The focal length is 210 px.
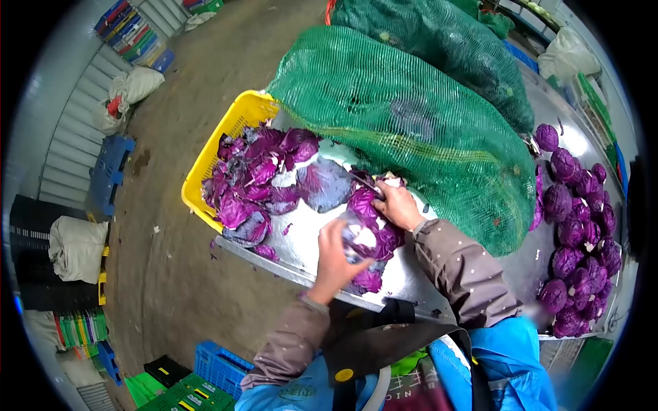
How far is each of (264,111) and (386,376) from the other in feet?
3.656

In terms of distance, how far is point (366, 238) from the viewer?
0.367 metres

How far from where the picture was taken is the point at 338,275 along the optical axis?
34.9cm

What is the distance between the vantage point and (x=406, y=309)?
1.155ft

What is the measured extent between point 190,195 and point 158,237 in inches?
44.46

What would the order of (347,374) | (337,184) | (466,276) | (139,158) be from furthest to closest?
1. (139,158)
2. (337,184)
3. (466,276)
4. (347,374)

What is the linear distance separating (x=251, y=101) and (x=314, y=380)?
103.2 centimetres

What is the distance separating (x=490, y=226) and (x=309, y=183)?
1.378ft

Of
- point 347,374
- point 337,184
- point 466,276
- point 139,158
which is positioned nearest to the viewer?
point 347,374

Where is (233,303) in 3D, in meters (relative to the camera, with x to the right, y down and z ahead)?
(-0.630, 0.662, 1.287)

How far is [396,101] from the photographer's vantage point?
366mm

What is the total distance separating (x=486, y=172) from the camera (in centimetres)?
35.2

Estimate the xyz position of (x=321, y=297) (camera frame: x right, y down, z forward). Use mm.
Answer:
(-2, 151, 346)

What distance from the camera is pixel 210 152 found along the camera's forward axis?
2.765 ft

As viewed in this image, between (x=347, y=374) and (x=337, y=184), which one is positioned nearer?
(x=347, y=374)

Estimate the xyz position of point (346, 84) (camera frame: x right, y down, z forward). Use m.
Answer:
(0.051, -0.269, 0.387)

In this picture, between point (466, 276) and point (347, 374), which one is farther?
point (466, 276)

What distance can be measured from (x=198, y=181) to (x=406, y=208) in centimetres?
88.7

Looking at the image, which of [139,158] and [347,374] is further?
[139,158]

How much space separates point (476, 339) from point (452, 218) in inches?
10.42

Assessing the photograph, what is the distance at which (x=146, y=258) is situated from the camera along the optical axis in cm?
146.9

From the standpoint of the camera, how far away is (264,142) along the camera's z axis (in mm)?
530

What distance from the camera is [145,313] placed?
139.2 centimetres
